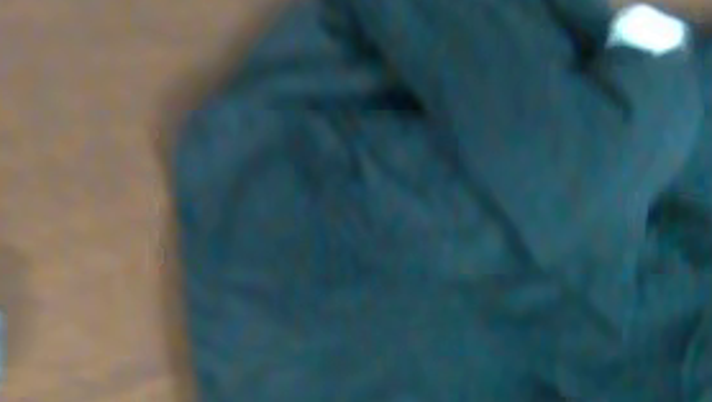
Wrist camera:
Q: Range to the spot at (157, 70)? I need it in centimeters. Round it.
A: 40 cm
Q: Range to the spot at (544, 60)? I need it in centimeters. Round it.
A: 41 cm
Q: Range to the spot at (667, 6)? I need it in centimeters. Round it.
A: 48 cm
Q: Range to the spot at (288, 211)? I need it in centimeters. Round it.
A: 40 cm
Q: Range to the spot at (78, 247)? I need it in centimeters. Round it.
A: 38 cm
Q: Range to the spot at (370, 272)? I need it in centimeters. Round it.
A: 40 cm
